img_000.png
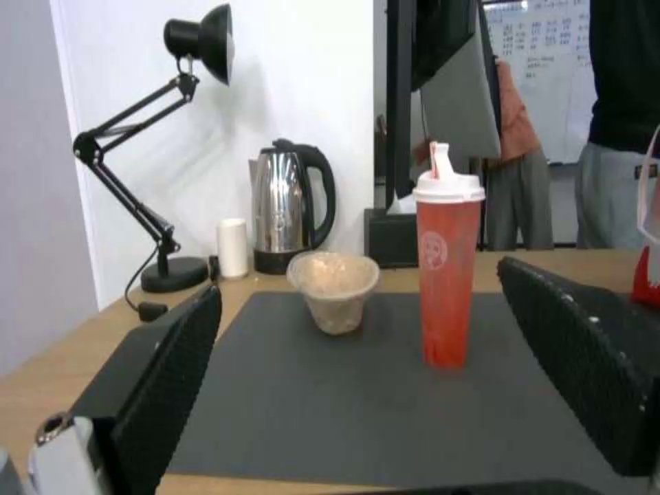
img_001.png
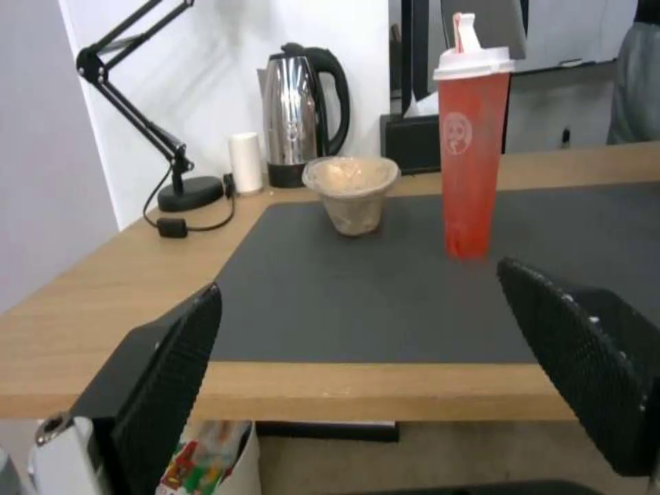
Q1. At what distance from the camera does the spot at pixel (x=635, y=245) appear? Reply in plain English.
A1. Measured from the camera, the spot at pixel (x=635, y=245) is 0.423 metres away.

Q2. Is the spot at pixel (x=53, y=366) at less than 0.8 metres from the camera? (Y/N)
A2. Y.

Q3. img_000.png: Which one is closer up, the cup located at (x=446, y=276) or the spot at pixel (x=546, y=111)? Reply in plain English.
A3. The nearer to the camera, of the cup located at (x=446, y=276) and the spot at pixel (x=546, y=111), is the cup located at (x=446, y=276).

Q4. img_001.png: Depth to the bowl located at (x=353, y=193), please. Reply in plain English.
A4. The distance from the camera to the bowl located at (x=353, y=193) is 0.456 metres.

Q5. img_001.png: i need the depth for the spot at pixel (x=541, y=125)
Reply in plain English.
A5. The z-distance from the camera to the spot at pixel (x=541, y=125) is 2.947 metres.

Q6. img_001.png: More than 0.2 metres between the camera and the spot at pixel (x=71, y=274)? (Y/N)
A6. Y.

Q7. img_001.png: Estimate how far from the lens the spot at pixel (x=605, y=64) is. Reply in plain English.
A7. The depth of the spot at pixel (x=605, y=64) is 2.607 metres.

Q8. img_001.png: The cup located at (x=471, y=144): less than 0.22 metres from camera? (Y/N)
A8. N.

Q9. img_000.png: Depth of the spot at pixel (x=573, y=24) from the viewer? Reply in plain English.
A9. The distance from the camera to the spot at pixel (x=573, y=24) is 2.533 metres.

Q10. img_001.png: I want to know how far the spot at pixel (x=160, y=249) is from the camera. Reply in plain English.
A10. The range from the camera to the spot at pixel (x=160, y=249) is 0.571 metres.

